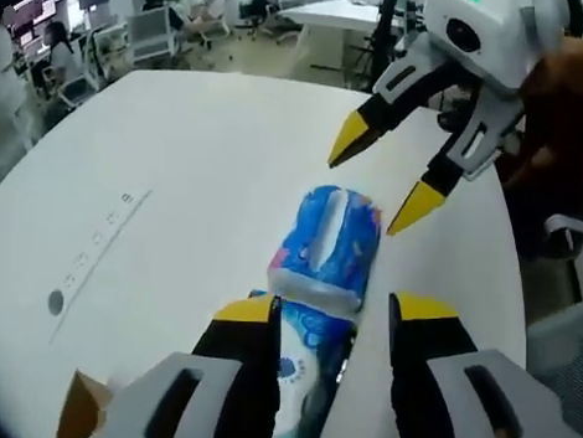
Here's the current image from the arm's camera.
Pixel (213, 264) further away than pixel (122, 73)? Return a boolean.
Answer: False
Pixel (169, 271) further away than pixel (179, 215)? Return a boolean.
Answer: False
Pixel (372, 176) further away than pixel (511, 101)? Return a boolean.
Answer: True
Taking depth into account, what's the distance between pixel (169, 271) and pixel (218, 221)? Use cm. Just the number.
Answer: 9.4
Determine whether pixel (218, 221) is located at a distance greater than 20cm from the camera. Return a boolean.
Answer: True
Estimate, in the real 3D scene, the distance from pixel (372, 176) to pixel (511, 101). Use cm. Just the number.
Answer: 27.9
